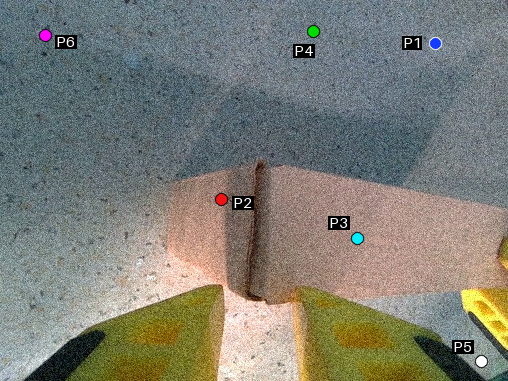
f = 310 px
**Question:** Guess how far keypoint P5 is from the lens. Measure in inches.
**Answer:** 13.0

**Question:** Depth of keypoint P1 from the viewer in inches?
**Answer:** 11.7

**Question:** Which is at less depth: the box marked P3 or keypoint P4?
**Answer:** box marked P3

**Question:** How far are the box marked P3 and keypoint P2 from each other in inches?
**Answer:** 2.1

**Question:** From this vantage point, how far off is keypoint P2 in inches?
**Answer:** 4.8

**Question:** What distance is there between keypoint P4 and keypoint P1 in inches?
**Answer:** 6.0

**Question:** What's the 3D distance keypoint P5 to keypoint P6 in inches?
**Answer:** 18.5

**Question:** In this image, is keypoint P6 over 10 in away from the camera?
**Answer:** No

